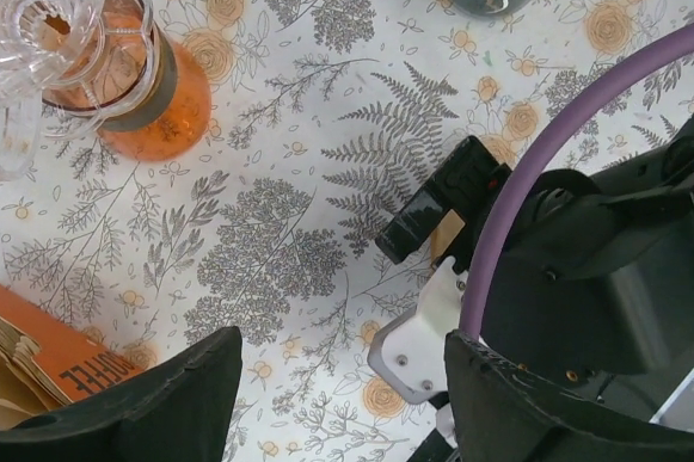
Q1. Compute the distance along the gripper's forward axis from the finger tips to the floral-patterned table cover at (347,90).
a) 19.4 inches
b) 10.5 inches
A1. b

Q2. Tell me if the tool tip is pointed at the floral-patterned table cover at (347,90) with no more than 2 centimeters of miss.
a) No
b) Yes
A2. a

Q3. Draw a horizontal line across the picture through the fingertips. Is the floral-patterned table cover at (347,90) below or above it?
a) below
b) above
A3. b

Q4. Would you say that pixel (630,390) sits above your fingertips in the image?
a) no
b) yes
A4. a

